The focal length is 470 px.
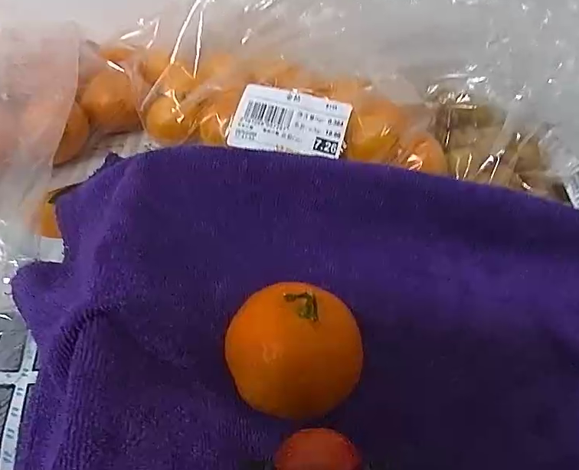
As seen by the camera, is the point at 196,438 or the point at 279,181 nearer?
the point at 196,438

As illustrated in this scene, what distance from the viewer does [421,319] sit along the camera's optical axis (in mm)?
183

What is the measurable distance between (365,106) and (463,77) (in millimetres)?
79

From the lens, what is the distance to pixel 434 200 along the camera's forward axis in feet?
0.66

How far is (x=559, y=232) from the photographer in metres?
0.21

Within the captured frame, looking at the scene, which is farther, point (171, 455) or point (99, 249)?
point (99, 249)

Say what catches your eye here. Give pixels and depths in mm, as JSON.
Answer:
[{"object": "stem", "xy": [307, 307], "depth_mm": 134}, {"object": "purple towel", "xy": [477, 301], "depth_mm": 197}, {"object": "small red fruit", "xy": [318, 461], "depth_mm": 104}]

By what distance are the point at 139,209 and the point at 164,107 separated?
0.10 meters

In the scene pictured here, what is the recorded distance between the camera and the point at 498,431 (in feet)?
0.50

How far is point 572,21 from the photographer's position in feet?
0.87

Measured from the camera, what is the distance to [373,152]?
0.24 m

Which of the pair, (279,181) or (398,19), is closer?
(279,181)

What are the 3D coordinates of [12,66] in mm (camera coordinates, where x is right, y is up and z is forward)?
(-145, 99, 210)

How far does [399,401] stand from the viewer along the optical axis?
0.15 m

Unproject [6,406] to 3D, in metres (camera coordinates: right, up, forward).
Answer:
(-0.097, -0.051, 0.131)

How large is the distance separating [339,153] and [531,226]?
0.10m

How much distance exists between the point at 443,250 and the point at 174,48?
0.578 ft

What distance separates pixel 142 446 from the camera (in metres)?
0.11
